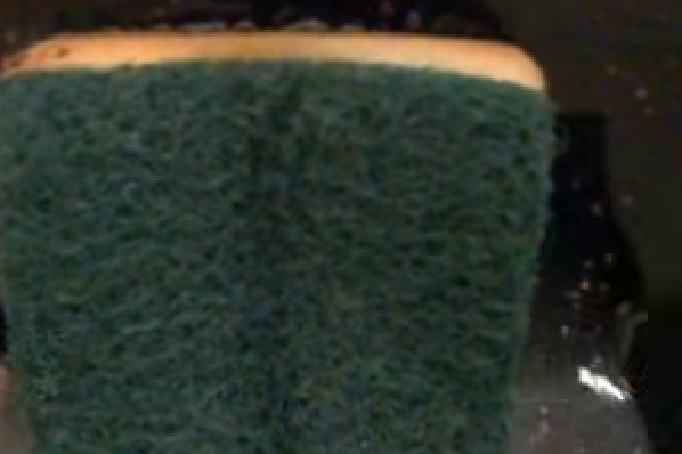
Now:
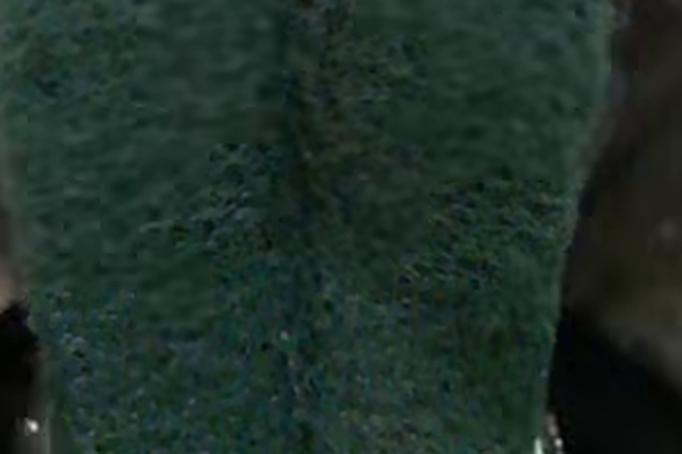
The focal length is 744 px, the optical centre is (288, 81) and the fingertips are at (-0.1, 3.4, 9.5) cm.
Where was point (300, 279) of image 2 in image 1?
[274, 378]
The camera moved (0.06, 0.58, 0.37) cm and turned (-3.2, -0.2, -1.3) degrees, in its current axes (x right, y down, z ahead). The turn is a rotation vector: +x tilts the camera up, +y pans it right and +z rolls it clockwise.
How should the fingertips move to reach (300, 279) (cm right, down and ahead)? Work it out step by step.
Match in image 1: (274, 378)
Lens distortion: small
Corrected for the turn = (274, 378) rotated by (3.2, 0.2, 1.3) degrees = (271, 330)
Parallax in y = 330 - 279 = 51 px
Pixels from centre = 330 - 81 = 249 px
Depth = (focal length × move down - pixels from centre × move ahead) / parallax = (744 × 0.58 - 249 × 0.37) / 51 = (431.52 - 92.13) / 51 = 339.39 / 51 = 6.7 cm
Right of the camera = (x - centre x) × depth / focal length = (300 - 288) × 6.7 / 744 = 0.1 cm
Down from the camera = (y - centre y) × depth / focal length = (279 - 81) × 6.7 / 744 = 1.8 cm
From the fingertips = (right, down, depth) - fingertips = (0.1, 1.8, 6.7) - (-0.1, 3.4, 9.5) = (0.2, -1.6, -2.8) cm
Between the fingers? no
